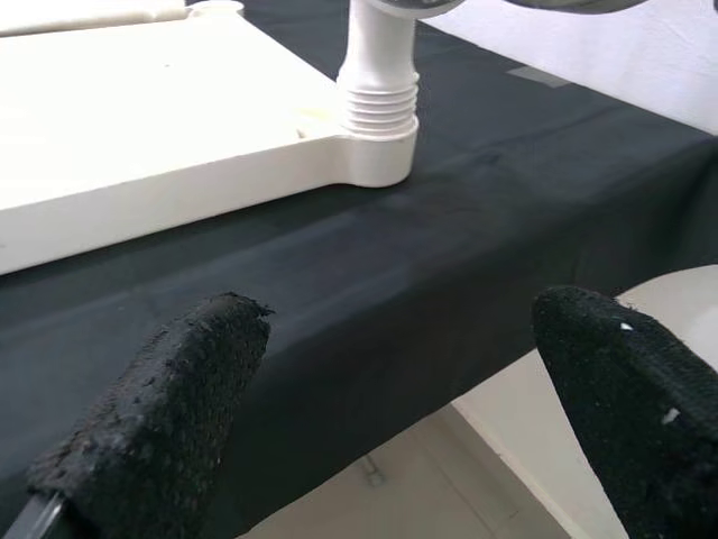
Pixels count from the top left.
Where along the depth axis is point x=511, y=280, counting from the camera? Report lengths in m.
0.270 metres
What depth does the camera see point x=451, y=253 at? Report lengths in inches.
9.8 inches
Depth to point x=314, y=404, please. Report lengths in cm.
21.7 centimetres
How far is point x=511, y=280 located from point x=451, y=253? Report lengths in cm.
4.7 centimetres
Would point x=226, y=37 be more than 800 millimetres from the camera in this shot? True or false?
false
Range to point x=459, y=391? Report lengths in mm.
291 millimetres
